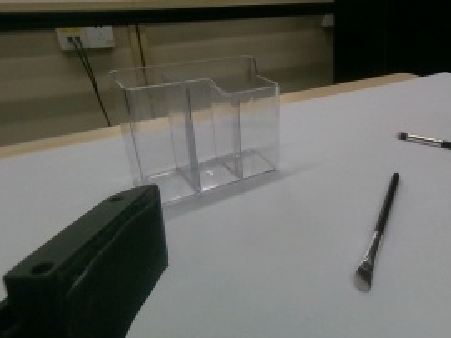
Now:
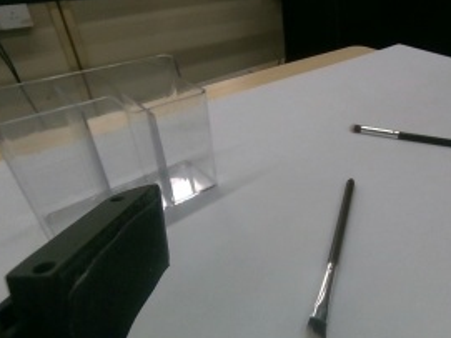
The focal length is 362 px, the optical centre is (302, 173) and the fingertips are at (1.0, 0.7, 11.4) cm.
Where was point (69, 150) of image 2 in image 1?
[163, 131]
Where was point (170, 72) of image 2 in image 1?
[250, 70]
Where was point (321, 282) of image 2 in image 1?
[368, 244]
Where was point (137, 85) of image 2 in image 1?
[222, 79]
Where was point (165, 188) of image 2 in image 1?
[236, 167]
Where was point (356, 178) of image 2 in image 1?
[402, 174]
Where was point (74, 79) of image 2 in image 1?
[176, 68]
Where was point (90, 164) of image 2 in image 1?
[181, 142]
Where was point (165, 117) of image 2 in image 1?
[243, 108]
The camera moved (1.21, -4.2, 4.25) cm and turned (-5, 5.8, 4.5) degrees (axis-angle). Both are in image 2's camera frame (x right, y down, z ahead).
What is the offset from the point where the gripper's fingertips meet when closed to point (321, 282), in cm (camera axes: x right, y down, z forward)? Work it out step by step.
Same point in image 1: (368, 244)
Lens distortion: small
Without the rotation = (368, 244) rotated by (5, -5.8, -4.5) degrees = (334, 207)
Parallax in y = 207 - 282 = -75 px
Pixels from centre = 207 - 173 = 34 px
Depth = (focal length × move down - pixels from centre × move ahead) / parallax = (362 × (-4.2) - 34 × 4.25) / (-75) = (-1520.4 - 144.5) / (-75) = -1664.9 / (-75) = 22.2 cm
Right of the camera = (x - centre x) × depth / focal length = (321 - 302) × 22.2 / 362 = 1.2 cm
Down from the camera = (y - centre y) × depth / focal length = (282 - 173) × 22.2 / 362 = 6.7 cm
From the fingertips = (right, down, depth) - fingertips = (1.2, 6.7, 22.2) - (1.0, 0.7, 11.4) = (0.2, 6.0, 10.8) cm
Is that point where the fingertips would close? no
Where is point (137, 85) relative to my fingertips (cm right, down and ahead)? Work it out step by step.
Same point in image 1: (222, 79)
Lens distortion: small
Without the rotation = (222, 79) rotated by (5, -5.8, -4.5) degrees = (171, 50)
Parallax in y = 50 - 85 = -35 px
Pixels from centre = 50 - 173 = -123 px
Depth = (focal length × move down - pixels from centre × move ahead) / parallax = (362 × (-4.2) - (-123) × 4.25) / (-35) = (-1520.4 - (-522.75)) / (-35) = -997.65 / (-35) = 28.5 cm
Right of the camera = (x - centre x) × depth / focal length = (137 - 302) × 28.5 / 362 = -13.0 cm
Down from the camera = (y - centre y) × depth / focal length = (85 - 173) × 28.5 / 362 = -6.9 cm
From the fingertips = (right, down, depth) - fingertips = (-13.0, -6.9, 28.5) - (1.0, 0.7, 11.4) = (-14.0, -7.6, 17.1) cm
Is that point where the fingertips would close? no
